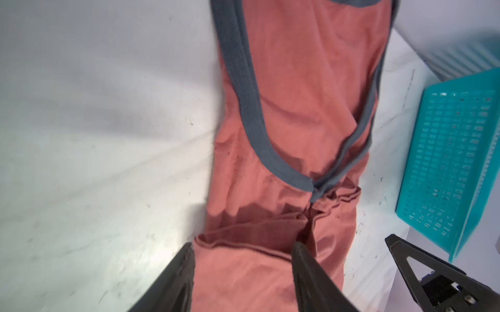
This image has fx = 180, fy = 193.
Which direction, left or right, would the marble at [112, 112] travel in this view if relocated farther from the gripper on the same side? Answer: left
To push the marble at [112, 112] off the nearer of the photo's left and right edges, which side of it do I poke, right or left? Answer: right
